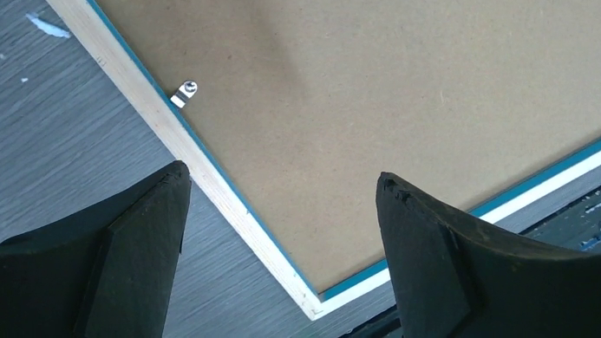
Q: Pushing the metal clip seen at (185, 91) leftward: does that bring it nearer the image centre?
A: no
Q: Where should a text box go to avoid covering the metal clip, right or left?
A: right
